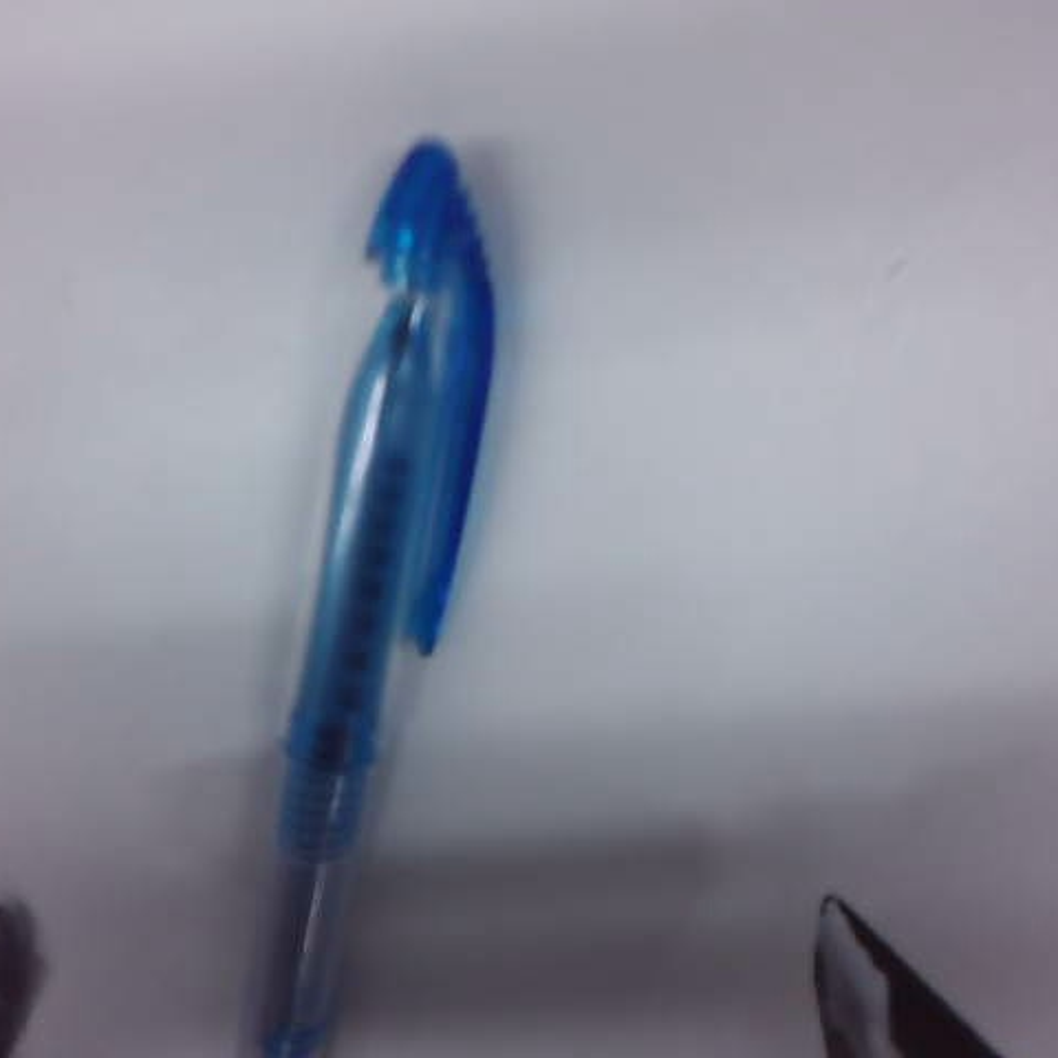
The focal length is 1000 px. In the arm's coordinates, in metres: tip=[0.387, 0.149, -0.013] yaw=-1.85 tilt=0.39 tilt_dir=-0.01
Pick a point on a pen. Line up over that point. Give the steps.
Pen: at (349, 728)
Going straight down, the gripper lands at: (480, 765)
Offset right in the picture ~ -0.015 m
Offset up in the picture ~ 0.007 m
Picture right, in the arm's axes = (cos(yaw), sin(yaw)) = (cos(-1.85), sin(-1.85)) = (-0.276, -0.961)
Picture up, in the arm's axes = (-sin(yaw), cos(yaw)) = (0.961, -0.276)
Move = offset right * picture right + offset up * picture up = -0.015 * (-0.276, -0.961) + 0.007 * (0.961, -0.276) = (0.011, 0.012) m
Goal = tip + move = (0.387, 0.149) + (0.011, 0.012) = (0.398, 0.161) m
Length of the move = sqrt(0.011**2 + 0.012**2) = 0.016 m
Already lined up (within 0.02 m)? 0.016 < 0.02, so yes
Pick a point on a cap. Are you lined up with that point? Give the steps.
Cap: at (424, 375)
Going straight down, the gripper lands at: (480, 765)
Offset right in the picture ~ -0.005 m
Offset up in the picture ~ 0.051 m
Picture right, in the arm's axes = (cos(yaw), sin(yaw)) = (cos(-1.85), sin(-1.85)) = (-0.276, -0.961)
Picture up, in the arm's axes = (-sin(yaw), cos(yaw)) = (0.961, -0.276)
Move = offset right * picture right + offset up * picture up = -0.005 * (-0.276, -0.961) + 0.051 * (0.961, -0.276) = (0.050, -0.009) m
Goal = tip + move = (0.387, 0.149) + (0.050, -0.009) = (0.437, 0.140) m
Length of the move = sqrt(0.050**2 + (-0.009)**2) = 0.051 m
Lined up (within 0.02 m)? 0.051 >= 0.02, so no
